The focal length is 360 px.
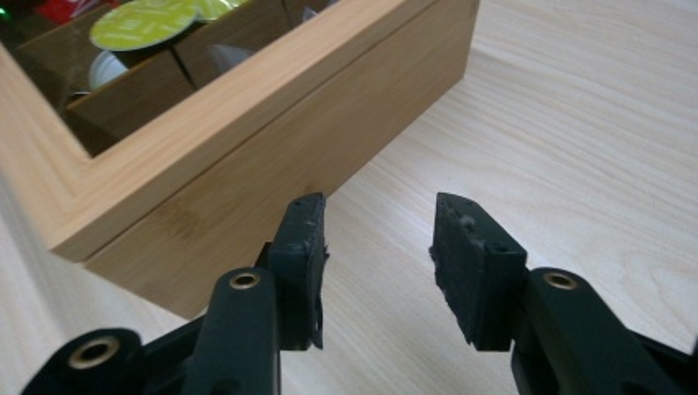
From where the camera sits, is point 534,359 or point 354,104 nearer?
point 534,359

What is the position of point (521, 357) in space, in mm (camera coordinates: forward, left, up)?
(68, -33, -31)

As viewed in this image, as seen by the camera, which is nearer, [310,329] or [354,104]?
[310,329]

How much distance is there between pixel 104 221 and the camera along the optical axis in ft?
0.363

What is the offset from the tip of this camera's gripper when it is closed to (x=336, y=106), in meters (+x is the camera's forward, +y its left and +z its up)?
(0.052, 0.014, 0.048)

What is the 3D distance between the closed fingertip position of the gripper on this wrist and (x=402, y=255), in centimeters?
7.9

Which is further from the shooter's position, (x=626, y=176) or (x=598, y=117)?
(x=598, y=117)

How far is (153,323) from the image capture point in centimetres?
17.8

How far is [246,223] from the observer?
16.4 cm

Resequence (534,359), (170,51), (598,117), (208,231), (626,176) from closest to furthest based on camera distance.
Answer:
1. (534,359)
2. (208,231)
3. (170,51)
4. (626,176)
5. (598,117)

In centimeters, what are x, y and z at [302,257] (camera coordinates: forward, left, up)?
(7.3, 0.9, -1.2)

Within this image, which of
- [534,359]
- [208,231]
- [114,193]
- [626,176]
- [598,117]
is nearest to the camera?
[534,359]

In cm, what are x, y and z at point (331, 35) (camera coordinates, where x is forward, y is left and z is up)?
(14.7, 0.7, 6.7)

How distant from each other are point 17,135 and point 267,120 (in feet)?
0.299

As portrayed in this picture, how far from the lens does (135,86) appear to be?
17.1 centimetres

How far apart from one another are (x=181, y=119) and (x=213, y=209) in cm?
3.7

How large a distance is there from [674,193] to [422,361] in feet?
0.529

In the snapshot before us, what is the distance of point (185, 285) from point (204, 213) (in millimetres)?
40

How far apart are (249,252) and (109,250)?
6.9 cm

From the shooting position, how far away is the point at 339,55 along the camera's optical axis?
5.77 inches

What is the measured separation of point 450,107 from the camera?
23.7 centimetres

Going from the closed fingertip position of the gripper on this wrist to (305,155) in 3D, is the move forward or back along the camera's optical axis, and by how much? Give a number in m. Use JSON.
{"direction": "forward", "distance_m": 0.056}

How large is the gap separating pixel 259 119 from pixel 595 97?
0.219 metres

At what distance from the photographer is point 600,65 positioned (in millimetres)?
246

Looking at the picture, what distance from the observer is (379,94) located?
0.185m

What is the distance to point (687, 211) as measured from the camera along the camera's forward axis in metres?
0.182

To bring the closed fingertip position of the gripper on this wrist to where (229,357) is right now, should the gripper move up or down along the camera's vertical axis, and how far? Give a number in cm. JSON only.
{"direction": "down", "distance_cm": 1.7}
